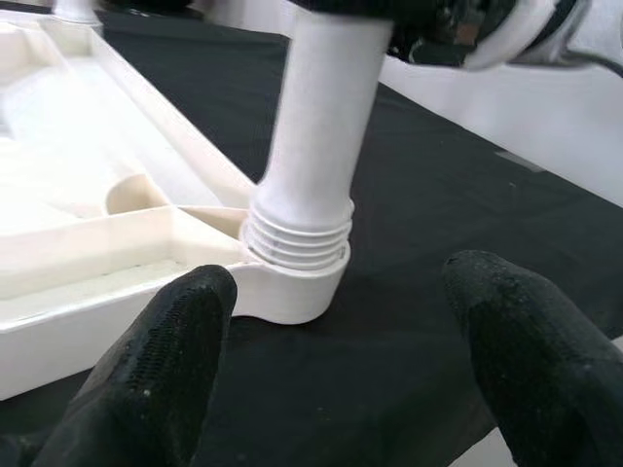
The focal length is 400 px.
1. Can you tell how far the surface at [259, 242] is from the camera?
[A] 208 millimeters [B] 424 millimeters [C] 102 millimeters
A
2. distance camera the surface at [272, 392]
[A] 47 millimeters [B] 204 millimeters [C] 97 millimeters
B
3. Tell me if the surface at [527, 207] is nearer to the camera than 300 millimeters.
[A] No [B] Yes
A
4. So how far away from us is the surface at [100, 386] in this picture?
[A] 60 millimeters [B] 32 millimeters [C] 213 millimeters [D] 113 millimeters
A
